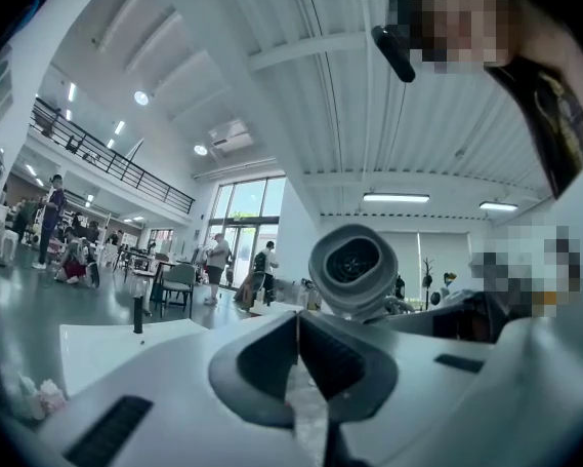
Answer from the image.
What distance separates point (394, 135) from the camera (meters)?

1.43 m

How far into the scene is point (199, 296), counting from the camera (meters)?

3.20 m

I'm trying to tell which is farther from the camera, point (167, 177) or point (293, 101).

Point (167, 177)

How far is point (394, 118) from me, looking through this camera (meters)?

1.22 m

Estimate the real-world distance between point (199, 296) and point (293, 101). Answer in meters.

4.04 m

Is point (404, 256) nearer to the point the photo was taken from than point (234, 124)?

Yes

